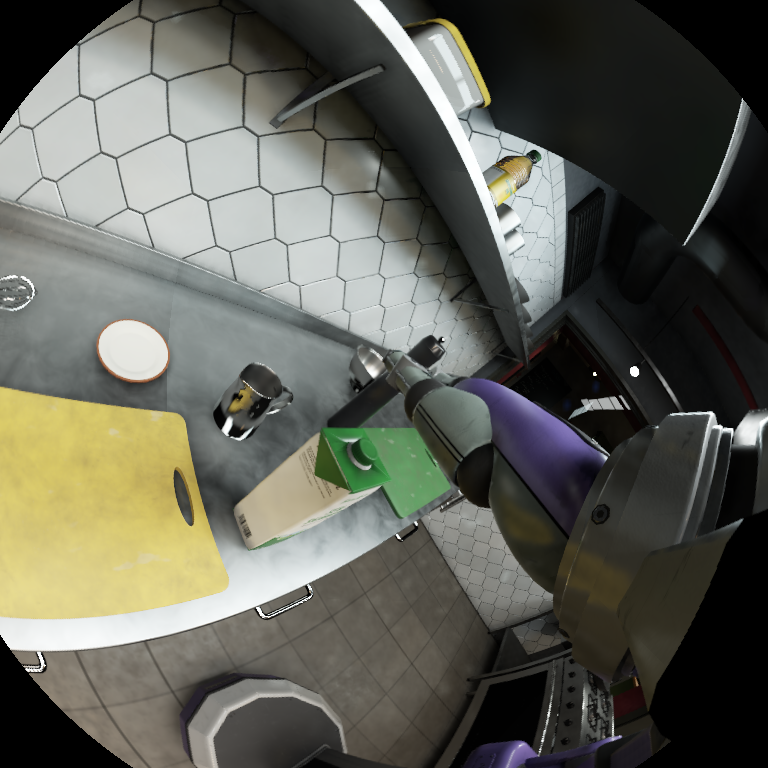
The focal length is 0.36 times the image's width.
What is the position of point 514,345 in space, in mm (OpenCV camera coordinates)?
(854, -252, 1660)

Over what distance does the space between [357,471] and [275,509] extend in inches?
4.56

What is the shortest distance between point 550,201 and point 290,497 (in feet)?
4.504

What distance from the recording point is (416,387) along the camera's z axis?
0.116 m

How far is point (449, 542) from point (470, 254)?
2.220m

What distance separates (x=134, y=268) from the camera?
394 mm

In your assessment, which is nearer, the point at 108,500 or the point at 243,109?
the point at 108,500

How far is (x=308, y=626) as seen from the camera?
91.9cm

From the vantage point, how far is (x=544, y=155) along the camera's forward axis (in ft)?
2.102

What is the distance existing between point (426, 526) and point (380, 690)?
1.513 metres

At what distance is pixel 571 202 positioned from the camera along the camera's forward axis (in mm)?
922

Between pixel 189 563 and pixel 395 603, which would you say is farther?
pixel 395 603

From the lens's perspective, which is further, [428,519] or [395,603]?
[428,519]

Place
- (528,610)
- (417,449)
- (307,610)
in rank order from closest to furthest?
(417,449), (307,610), (528,610)

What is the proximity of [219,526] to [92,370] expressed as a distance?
0.297 meters

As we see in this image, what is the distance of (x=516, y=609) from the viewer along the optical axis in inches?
64.44

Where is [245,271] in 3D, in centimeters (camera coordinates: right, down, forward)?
(-35.2, -28.6, 60.2)

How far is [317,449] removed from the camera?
0.811 feet

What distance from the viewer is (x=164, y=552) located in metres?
0.200

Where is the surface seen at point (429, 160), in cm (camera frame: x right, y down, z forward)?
(9.3, -45.7, 43.1)

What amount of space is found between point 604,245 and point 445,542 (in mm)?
2799

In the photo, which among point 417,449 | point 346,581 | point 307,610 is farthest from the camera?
point 346,581

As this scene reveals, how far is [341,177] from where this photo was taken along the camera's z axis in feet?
1.696
